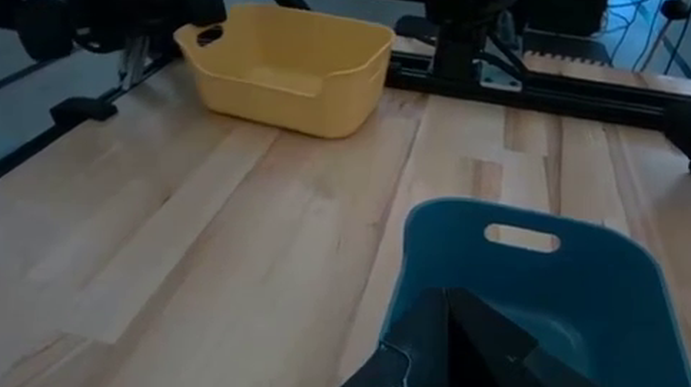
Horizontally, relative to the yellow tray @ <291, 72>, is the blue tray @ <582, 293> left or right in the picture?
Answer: right
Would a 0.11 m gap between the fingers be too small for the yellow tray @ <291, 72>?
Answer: yep
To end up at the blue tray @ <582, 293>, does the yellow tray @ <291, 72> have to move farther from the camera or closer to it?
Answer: closer
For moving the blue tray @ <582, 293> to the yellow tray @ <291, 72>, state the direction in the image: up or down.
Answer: up
